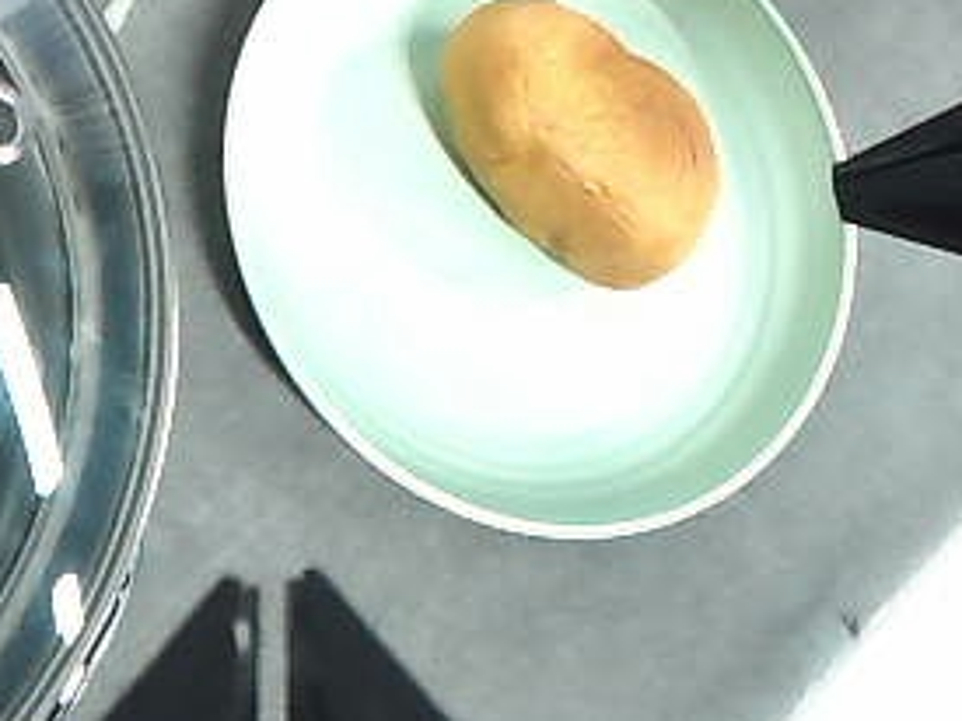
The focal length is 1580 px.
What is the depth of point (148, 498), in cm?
29.5
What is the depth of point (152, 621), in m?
0.430
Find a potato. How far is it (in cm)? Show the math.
Location: (585, 141)
Edge pixels: (449, 43), (701, 232)
Size in pixels = √((701 - 449)² + (232 - 43)²) = 315 px
Real size ≈ 9.2 cm
Distance = focal length · real size / size in pixels = 1580 · 9.2 / 315 = 46.1 cm
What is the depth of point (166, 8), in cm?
47.2
